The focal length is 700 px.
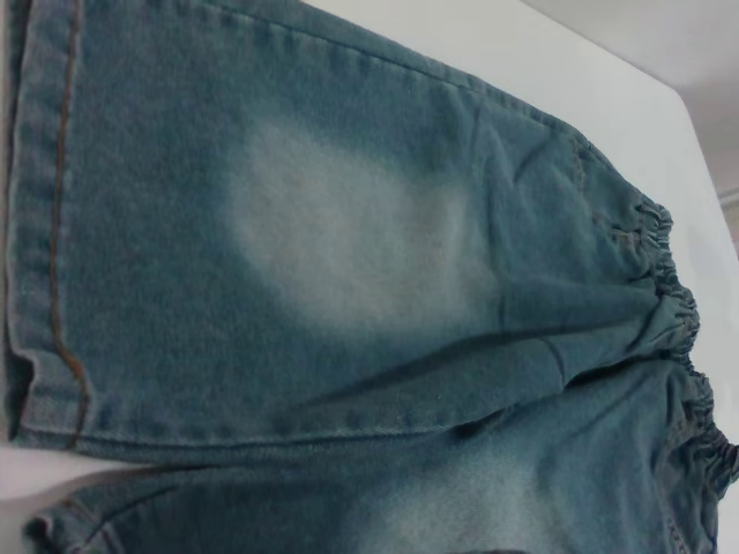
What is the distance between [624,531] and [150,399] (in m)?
0.308

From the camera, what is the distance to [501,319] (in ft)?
1.273

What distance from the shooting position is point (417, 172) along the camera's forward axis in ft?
1.218

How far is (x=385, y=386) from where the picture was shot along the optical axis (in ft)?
0.980

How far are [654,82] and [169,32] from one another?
1.957ft

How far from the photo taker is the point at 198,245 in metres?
0.257

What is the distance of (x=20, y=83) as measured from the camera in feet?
0.752

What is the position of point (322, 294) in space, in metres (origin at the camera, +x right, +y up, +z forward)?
(-0.016, -0.006, 0.295)

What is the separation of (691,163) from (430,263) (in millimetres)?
501

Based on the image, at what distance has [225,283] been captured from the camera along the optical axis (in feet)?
0.857

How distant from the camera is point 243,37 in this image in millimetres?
308

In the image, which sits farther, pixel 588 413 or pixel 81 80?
pixel 588 413

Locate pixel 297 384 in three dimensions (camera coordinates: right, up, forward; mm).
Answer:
(-25, -41, 271)

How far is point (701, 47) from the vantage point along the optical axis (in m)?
0.696

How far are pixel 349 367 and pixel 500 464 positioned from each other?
0.332 feet

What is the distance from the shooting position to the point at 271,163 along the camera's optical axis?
29.7cm

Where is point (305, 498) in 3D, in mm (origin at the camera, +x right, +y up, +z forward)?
(-20, -79, 255)

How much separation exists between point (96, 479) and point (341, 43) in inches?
9.54

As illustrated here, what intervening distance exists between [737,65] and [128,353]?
74.6cm

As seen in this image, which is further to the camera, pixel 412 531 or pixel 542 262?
pixel 542 262

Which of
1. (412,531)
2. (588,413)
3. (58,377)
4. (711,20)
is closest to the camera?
(58,377)

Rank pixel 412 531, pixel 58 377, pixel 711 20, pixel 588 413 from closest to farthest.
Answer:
pixel 58 377
pixel 412 531
pixel 588 413
pixel 711 20

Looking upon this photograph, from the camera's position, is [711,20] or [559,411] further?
[711,20]
